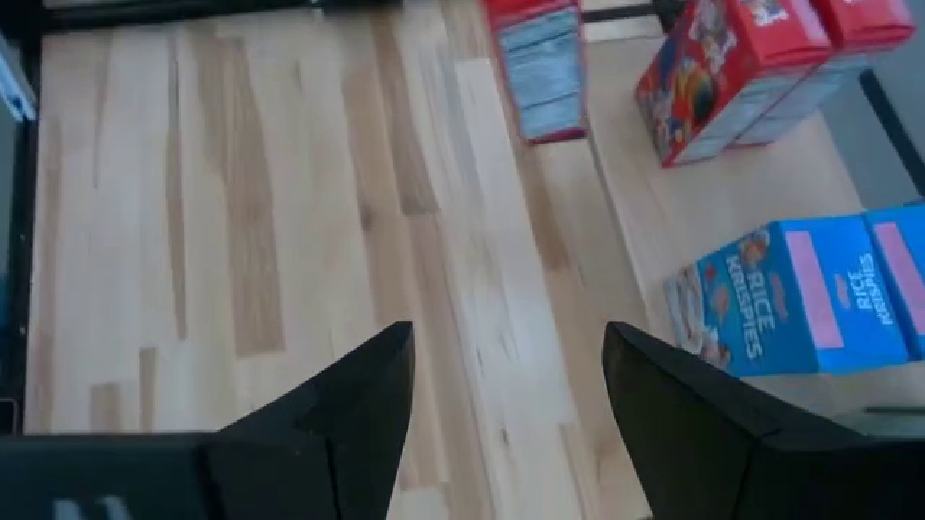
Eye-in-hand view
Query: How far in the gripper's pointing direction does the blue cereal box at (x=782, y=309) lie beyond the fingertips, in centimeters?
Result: about 10.3 centimeters
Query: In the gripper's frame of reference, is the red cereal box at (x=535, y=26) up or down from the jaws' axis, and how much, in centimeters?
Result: 8.2 centimeters up
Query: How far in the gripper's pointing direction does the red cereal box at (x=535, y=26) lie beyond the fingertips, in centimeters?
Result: about 14.5 centimeters
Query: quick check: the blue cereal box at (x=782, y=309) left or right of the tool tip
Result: right
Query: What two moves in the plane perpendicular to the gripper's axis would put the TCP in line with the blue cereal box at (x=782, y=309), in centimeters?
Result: 13.9 centimeters to the right, 4.3 centimeters down
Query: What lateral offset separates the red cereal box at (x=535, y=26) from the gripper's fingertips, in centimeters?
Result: 2.1 centimeters to the right
